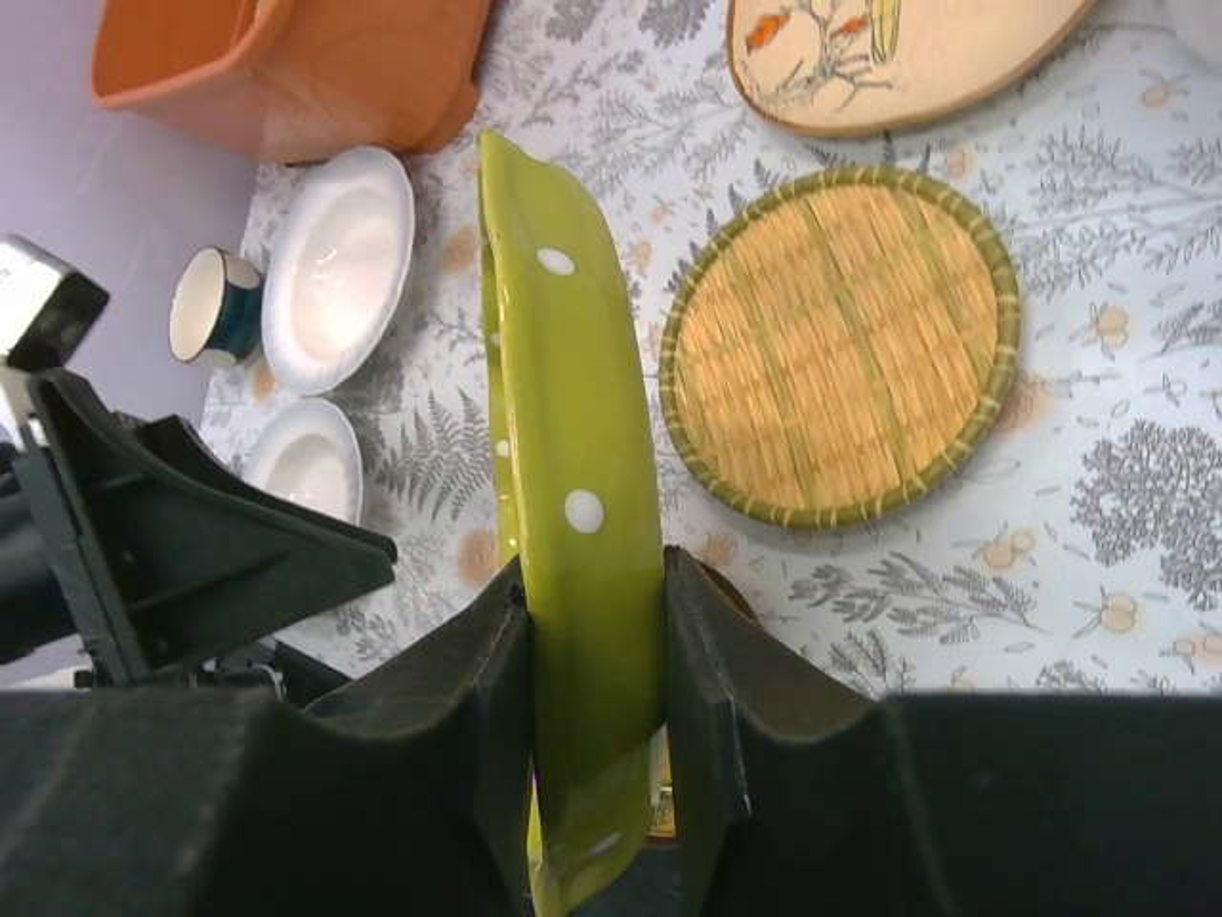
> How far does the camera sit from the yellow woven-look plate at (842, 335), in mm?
367 millimeters
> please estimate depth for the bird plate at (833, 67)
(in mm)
393 millimeters
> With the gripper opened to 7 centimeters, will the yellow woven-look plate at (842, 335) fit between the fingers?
No
